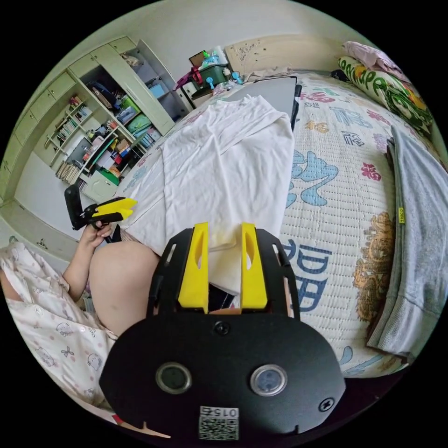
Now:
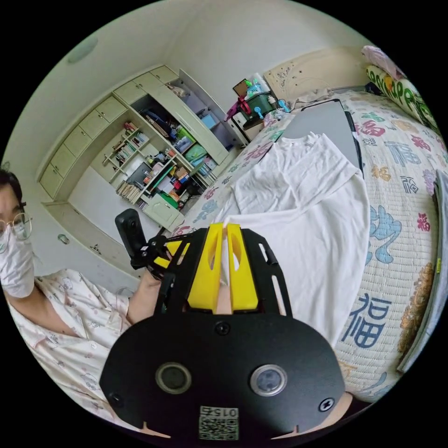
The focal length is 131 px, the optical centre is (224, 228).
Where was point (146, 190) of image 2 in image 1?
[85, 168]
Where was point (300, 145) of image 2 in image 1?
[234, 106]
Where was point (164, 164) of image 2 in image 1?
[104, 138]
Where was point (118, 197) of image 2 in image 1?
[58, 181]
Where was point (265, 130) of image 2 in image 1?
[212, 98]
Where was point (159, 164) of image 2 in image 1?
[99, 138]
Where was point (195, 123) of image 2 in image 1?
[142, 93]
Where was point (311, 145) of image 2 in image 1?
[245, 104]
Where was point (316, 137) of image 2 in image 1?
[251, 98]
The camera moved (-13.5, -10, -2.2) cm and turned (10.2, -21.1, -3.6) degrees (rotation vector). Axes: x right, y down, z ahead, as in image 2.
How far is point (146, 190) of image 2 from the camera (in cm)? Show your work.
Match in image 1: (85, 168)
Lens distortion: too large to triangulate
Depth by eye ≈ 277.5 cm
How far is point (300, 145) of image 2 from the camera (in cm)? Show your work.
Match in image 1: (234, 106)
Lens distortion: too large to triangulate
Depth by eye ≈ 64.3 cm
